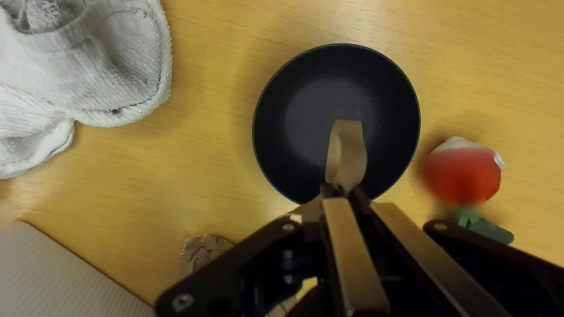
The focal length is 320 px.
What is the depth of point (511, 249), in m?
0.108
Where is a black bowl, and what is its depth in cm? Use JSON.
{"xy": [339, 82], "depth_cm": 36.3}
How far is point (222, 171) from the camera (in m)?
0.396
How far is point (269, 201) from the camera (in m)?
0.415
